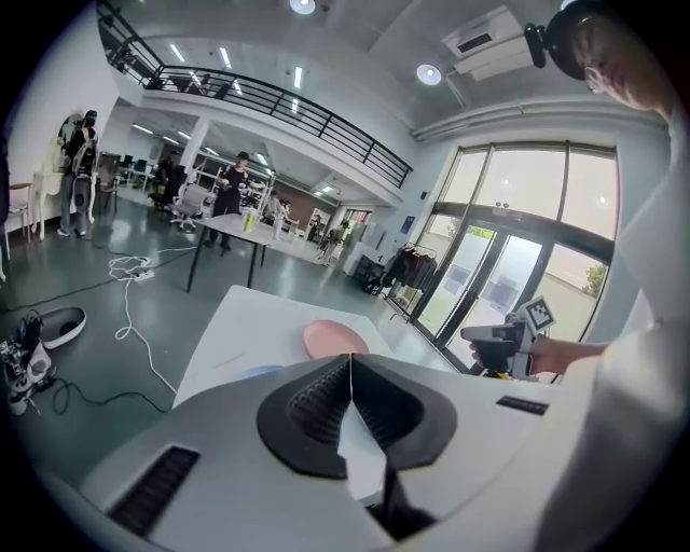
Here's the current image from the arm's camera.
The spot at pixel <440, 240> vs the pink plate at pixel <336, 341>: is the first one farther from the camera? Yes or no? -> Yes
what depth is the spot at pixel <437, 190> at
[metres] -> Somewhere near 3.360 metres.
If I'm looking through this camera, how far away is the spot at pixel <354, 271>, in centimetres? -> About 455.7 centimetres.
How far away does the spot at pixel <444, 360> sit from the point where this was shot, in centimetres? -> Its depth is about 232.2 centimetres.
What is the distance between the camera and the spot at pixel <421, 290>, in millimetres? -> Its depth is about 3050 millimetres.
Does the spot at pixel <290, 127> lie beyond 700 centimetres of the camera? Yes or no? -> No
